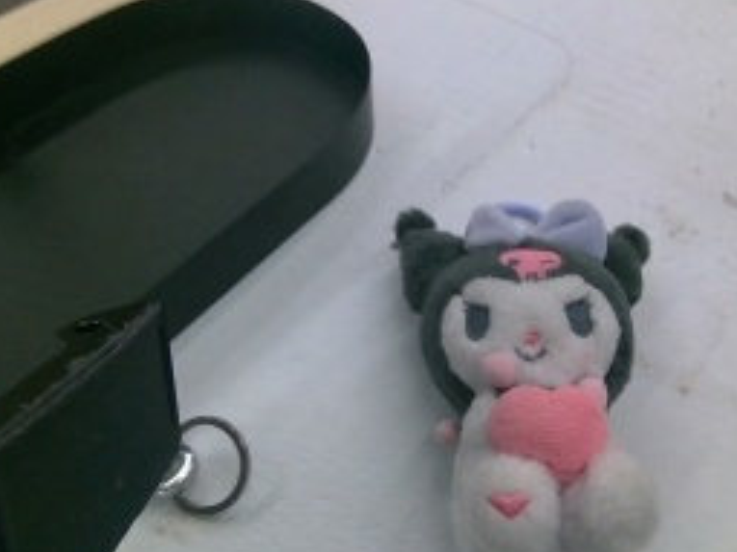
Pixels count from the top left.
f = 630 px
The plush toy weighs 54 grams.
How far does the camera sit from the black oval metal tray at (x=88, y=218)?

27.6 cm.

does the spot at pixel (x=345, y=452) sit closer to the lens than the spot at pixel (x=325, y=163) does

Yes.

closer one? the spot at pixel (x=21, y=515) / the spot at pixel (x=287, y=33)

The spot at pixel (x=21, y=515).

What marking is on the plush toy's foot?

There is a small pink heart on one of its feet.

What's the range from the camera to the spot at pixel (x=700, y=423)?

20.2 cm.

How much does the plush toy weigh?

54 grams

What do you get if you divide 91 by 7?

Dividing 91 by 7 gives 13.

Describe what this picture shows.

A small plush character with a dark hood and a bow lies on a whitish surface, next to a black tray with rounded ends and a black object with a ring attached.

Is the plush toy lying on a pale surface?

Yes, it is.

